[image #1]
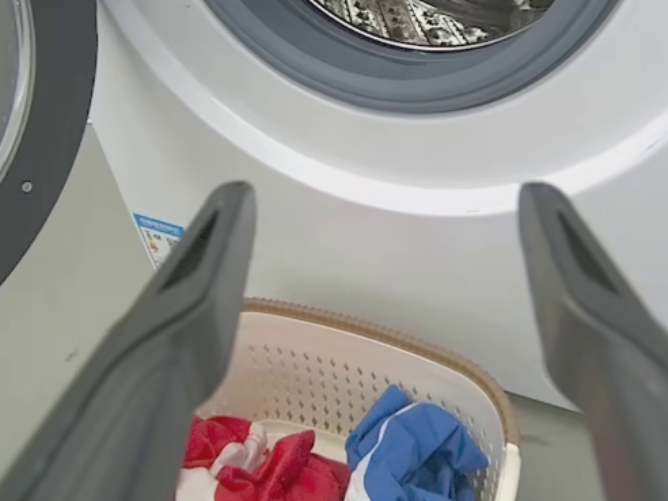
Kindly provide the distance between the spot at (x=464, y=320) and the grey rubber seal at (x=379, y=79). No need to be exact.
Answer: About 9 in.
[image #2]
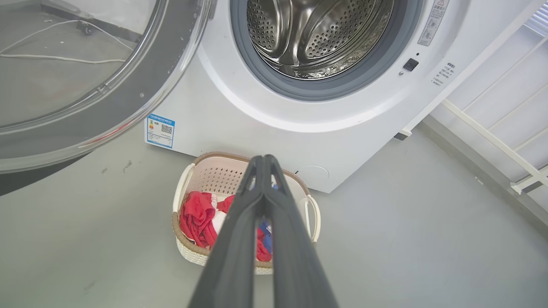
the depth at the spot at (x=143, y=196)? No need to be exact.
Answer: About 21 in.
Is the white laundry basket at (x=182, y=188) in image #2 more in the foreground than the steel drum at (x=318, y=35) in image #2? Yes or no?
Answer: Yes.
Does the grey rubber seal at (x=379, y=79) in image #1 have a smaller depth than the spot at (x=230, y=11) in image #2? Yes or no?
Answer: No.
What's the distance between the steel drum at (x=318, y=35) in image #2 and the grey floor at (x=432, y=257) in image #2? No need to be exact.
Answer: About 36 in.
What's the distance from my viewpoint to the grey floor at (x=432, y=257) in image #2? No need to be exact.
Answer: About 31 in.
